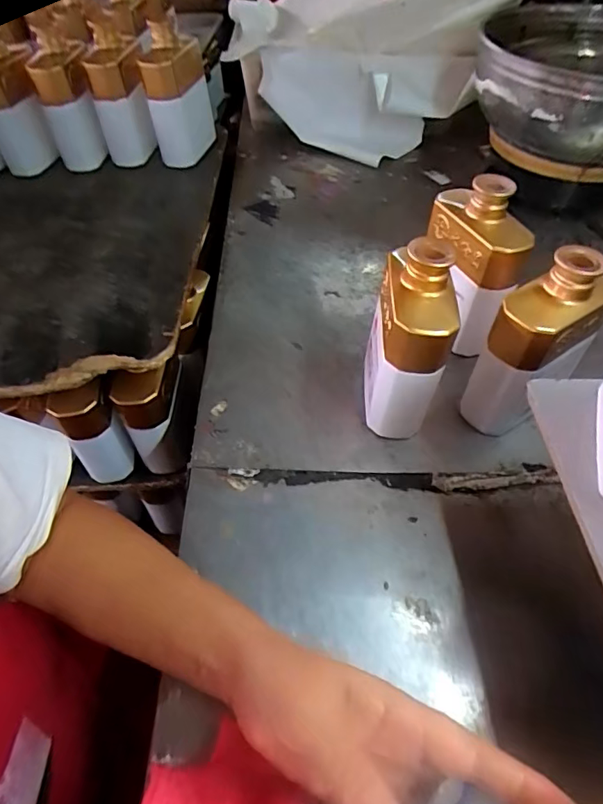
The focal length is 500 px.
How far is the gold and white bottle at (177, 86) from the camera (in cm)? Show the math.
Edge pixels: (158, 21), (187, 168)
Actual size ≈ 24.4 cm
Size in pixels = sqrt((187 - 158)^2 + (168 - 21)^2) = 150 px
Distance = focal length * actual size / size in pixels = 500 * 24.4 / 150 = 81.3 cm
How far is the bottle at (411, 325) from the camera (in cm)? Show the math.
Edge pixels: (434, 238), (387, 439)
Actual size ≈ 18.1 cm
Size in pixels = sqrt((434 - 387)^2 + (439 - 238)^2) = 206 px
Distance = focal length * actual size / size in pixels = 500 * 18.1 / 206 = 43.9 cm
